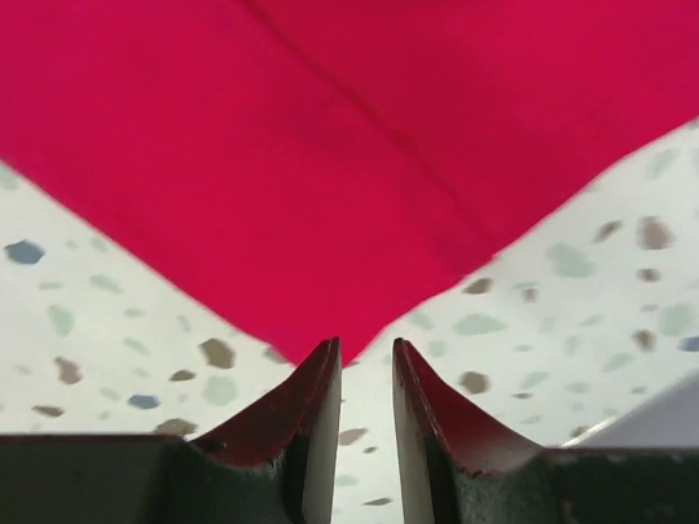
1. depth of pixel (228, 316) relative to pixel (73, 84), how much more
Roughly is fine. Use a full sentence.
Behind pixel (73, 84), at a greater camera distance, sits pixel (228, 316), by 6 centimeters.
2. Depth estimate for pixel (576, 309), please. Roughly is fine. Use a full sentence.
The z-distance from the camera to pixel (576, 309) is 24 centimeters.
3. Estimate the camera's range to pixel (20, 245). Roughly is fine. Use a full sentence.
The camera is separated from pixel (20, 245) by 22 centimeters.
4. Need depth of pixel (374, 240) from the camera. Roughly is fine. Use a full sentence.
The distance from the camera to pixel (374, 240) is 22 centimeters.
5. camera distance: pixel (215, 246) less than pixel (378, 110)? True or false?
false
